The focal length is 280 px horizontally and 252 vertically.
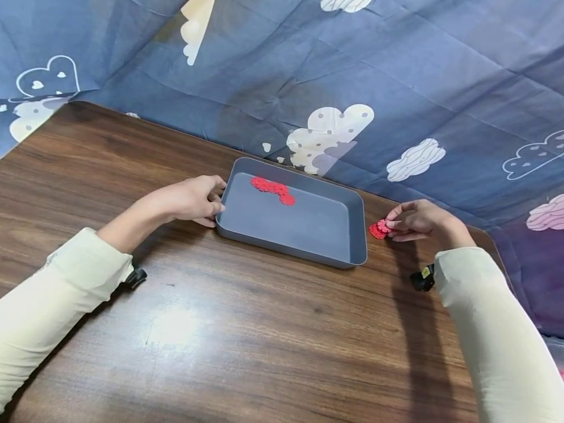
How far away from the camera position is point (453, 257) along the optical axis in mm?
407

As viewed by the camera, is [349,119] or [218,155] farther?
[218,155]

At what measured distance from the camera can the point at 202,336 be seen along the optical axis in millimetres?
365

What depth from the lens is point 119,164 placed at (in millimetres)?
472

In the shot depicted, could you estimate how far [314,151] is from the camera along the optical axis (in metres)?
0.572

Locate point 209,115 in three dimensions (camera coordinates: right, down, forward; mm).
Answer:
(-142, -210, 540)

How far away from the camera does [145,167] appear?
48.9 cm

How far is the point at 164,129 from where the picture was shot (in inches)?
22.12

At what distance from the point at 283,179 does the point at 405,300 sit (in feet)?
1.103

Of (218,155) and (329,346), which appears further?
(218,155)

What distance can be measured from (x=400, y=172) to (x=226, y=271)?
41.8 cm

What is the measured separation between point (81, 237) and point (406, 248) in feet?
1.860

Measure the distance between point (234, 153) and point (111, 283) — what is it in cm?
38.2

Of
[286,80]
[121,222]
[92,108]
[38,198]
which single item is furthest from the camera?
[92,108]

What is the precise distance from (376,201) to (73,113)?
2.198 feet

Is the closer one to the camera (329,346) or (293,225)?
(329,346)

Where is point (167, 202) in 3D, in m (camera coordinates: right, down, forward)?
(-0.137, -0.012, 0.323)

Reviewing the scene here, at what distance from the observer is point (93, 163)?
1.502 feet

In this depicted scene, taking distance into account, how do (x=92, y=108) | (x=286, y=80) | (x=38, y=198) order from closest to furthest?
(x=38, y=198)
(x=286, y=80)
(x=92, y=108)

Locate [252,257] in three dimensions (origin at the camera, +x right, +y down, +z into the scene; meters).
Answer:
(-0.050, 0.084, 0.460)

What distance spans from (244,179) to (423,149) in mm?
340

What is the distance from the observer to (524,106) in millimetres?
454

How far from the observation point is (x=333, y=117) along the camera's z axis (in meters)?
0.506
